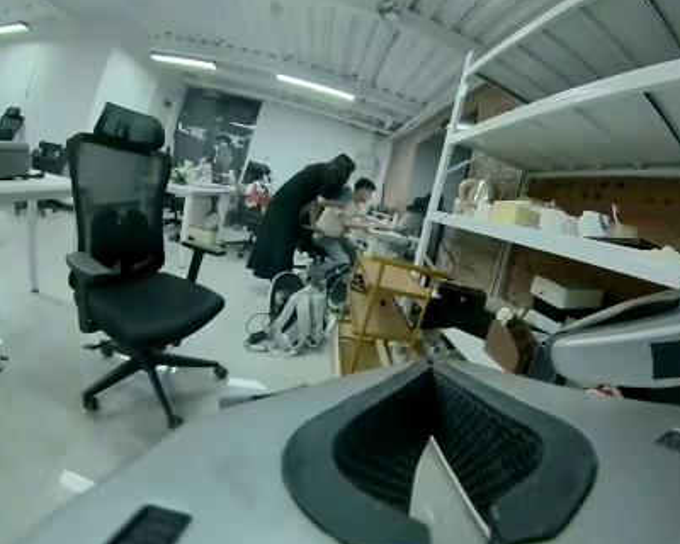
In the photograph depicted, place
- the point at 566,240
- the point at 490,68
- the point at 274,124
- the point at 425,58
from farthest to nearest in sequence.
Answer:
the point at 274,124 > the point at 425,58 > the point at 490,68 > the point at 566,240

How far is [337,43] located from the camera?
100.89 inches

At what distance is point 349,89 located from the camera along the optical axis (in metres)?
3.533

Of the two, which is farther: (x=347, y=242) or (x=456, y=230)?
(x=347, y=242)

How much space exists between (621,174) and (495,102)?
153.5cm

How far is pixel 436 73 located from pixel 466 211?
2.795 m

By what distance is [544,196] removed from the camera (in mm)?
1101

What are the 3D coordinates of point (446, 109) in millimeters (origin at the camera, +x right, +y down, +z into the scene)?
(1286, -2153, 2766)

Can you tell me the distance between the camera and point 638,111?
0.274 meters

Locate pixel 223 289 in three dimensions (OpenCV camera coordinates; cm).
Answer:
(-101.2, 16.5, 230.6)

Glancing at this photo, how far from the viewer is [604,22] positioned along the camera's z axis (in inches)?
11.89

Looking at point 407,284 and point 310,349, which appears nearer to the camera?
point 407,284

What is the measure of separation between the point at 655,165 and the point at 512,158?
2.315 feet

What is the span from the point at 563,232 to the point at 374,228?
2.034 m

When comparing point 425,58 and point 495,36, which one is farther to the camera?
point 425,58

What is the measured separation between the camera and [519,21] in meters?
1.158

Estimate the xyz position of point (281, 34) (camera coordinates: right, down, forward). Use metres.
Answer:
(-1.001, -2.971, 2.649)

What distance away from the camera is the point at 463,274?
6.243 ft

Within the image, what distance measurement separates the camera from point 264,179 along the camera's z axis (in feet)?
11.609

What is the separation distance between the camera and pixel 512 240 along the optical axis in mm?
616

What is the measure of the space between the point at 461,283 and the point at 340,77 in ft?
12.056

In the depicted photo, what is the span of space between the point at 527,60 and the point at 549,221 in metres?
0.843

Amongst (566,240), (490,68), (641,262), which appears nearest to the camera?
(641,262)
